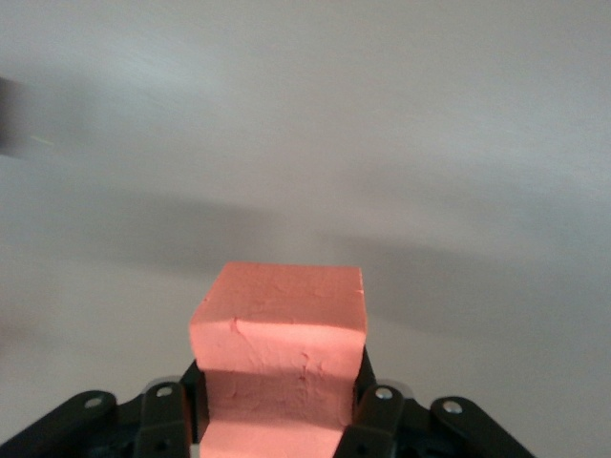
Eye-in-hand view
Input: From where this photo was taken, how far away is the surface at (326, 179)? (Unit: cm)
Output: 29.4cm
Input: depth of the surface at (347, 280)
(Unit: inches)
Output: 6.3in
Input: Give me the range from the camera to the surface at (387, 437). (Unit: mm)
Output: 88mm
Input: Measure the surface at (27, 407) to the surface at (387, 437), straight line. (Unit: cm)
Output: 43.7cm
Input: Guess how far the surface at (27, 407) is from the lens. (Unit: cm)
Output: 37.4cm
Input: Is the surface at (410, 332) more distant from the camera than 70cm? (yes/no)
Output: no
